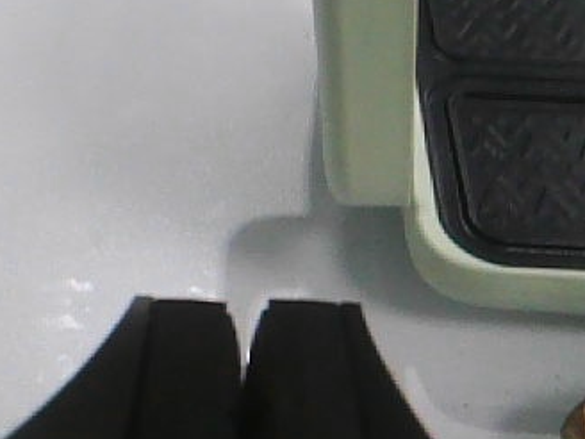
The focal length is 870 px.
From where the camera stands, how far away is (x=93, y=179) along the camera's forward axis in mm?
463

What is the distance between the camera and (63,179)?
1.514 feet

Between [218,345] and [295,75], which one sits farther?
[295,75]

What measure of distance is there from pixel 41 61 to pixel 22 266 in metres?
0.157

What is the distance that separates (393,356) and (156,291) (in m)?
0.115

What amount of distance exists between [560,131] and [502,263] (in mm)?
99

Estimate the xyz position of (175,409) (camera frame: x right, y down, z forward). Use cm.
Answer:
(-1.2, 2.0, 9.4)

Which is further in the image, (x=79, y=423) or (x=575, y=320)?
(x=575, y=320)

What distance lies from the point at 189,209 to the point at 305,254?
0.066 m

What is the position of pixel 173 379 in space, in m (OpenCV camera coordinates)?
(-0.013, 0.018, 0.099)

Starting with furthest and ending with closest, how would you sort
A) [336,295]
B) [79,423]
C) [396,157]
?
[336,295], [396,157], [79,423]

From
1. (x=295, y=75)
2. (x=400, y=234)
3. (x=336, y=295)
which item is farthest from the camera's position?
(x=295, y=75)

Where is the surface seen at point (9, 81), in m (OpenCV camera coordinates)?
(-0.168, -0.082, 0.508)

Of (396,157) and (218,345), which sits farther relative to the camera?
(396,157)

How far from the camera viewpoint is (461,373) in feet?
1.317

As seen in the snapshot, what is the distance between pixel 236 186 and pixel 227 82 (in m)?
0.085

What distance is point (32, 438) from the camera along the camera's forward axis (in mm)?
85

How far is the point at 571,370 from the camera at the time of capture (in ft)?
1.334

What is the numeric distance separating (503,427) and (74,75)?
1.017 ft

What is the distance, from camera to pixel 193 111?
503 mm

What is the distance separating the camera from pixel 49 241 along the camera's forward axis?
433 millimetres

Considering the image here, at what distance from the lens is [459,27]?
483 mm

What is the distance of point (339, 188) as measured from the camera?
32.8cm
